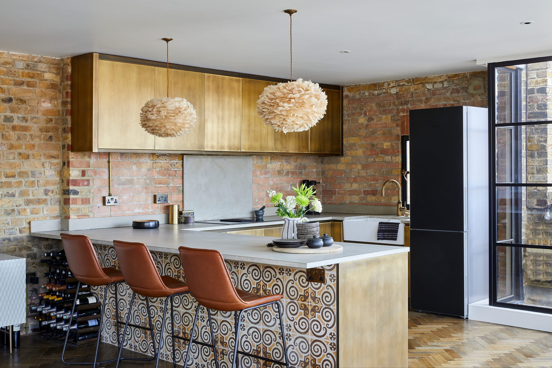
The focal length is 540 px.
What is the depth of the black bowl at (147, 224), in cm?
532.8
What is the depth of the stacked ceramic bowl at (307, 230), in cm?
377.7
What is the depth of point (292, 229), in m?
3.822
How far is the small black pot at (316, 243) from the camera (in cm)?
357.6
